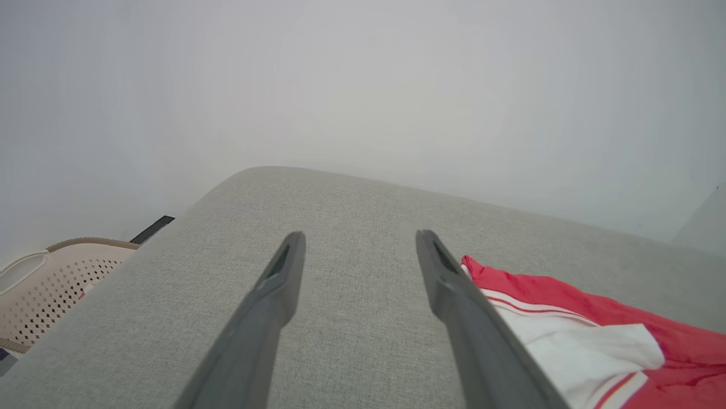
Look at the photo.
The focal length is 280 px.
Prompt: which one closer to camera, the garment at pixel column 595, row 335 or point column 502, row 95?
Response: The garment at pixel column 595, row 335.

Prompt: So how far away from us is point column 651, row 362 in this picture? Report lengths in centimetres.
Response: 22.9 centimetres.

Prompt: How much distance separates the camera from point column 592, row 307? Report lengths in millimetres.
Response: 280 millimetres.

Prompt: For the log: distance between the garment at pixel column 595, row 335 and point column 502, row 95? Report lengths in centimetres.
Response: 44.8 centimetres.

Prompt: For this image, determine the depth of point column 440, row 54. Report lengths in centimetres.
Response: 52.9 centimetres.

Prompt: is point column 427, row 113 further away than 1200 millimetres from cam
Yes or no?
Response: No.

